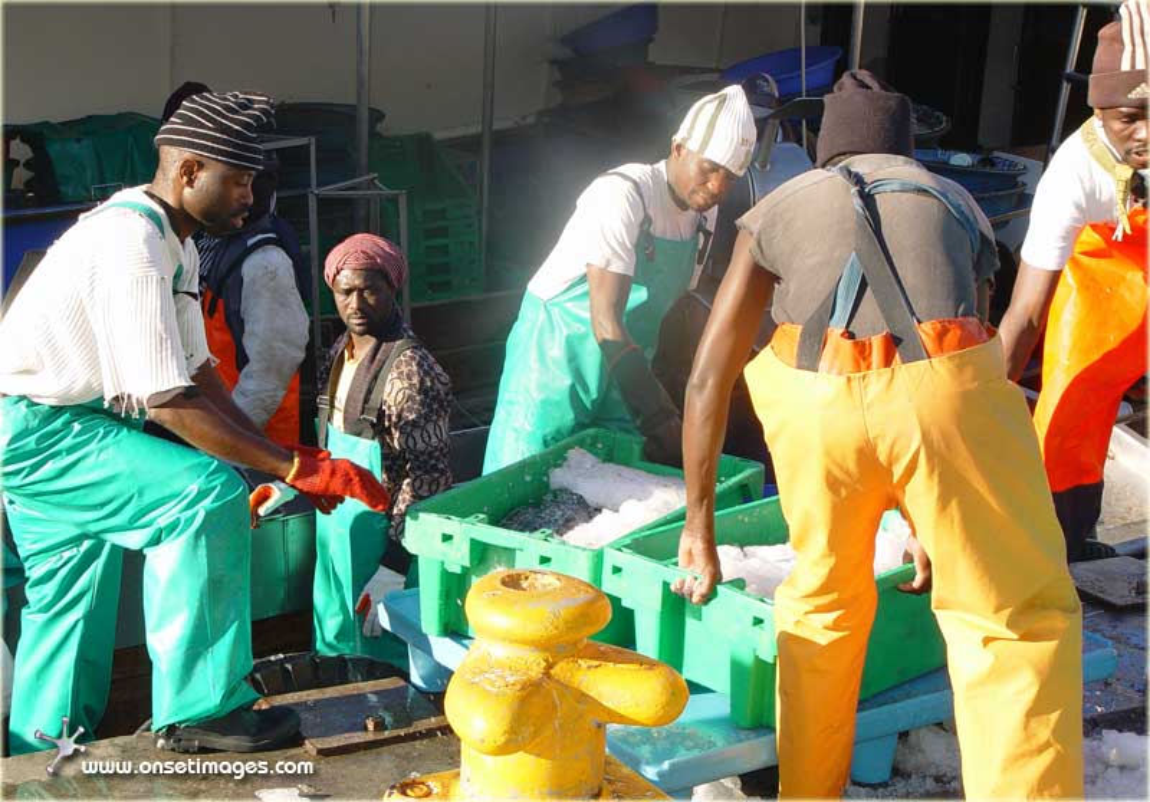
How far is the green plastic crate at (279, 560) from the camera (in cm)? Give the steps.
Opposite edges: (281, 513), (281, 615)
Actual size ≈ 33.9 cm
Size in the image = 615 − 513 = 102 px
Focal length ≈ 1320 px
Depth = focal length × actual size ÷ size in the image = 1320 × 33.9 ÷ 102 = 438.7 cm
